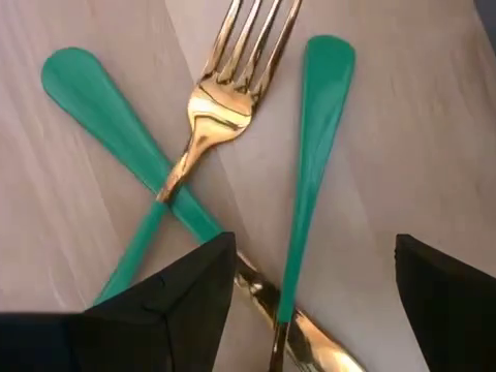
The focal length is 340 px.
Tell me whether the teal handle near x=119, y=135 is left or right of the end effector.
left
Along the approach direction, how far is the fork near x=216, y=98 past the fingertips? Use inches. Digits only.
1.7
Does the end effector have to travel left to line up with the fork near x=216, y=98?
Yes.
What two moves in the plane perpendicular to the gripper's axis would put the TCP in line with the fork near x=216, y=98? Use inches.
1.5 to the left and 1.7 up
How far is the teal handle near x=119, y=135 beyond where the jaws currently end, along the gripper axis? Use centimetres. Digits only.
3.4
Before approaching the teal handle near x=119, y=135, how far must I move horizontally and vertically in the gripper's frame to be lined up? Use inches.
3.0 to the left and 1.1 up
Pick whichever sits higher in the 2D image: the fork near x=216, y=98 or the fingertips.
The fork near x=216, y=98.
